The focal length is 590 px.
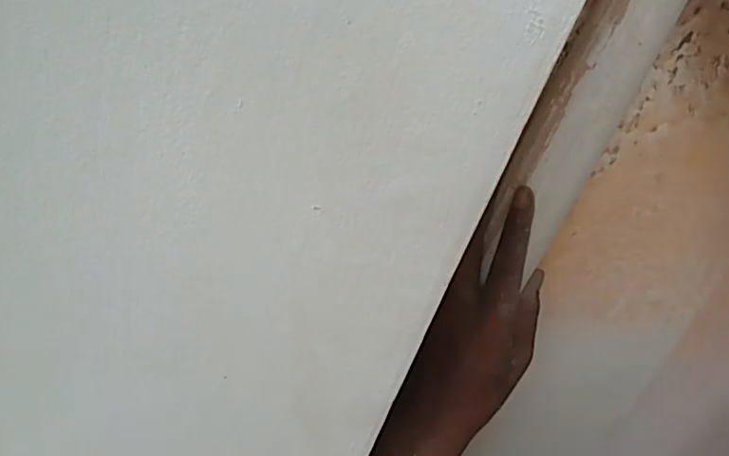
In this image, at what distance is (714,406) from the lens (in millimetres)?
583

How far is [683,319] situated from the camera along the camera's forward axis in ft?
1.51

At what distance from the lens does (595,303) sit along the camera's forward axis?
41.6 centimetres

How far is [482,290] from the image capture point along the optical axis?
0.31 meters

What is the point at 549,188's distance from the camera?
0.29 meters

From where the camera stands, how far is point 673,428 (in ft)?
1.91

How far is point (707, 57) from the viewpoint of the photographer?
1.011 ft

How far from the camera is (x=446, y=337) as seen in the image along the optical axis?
31.3 centimetres
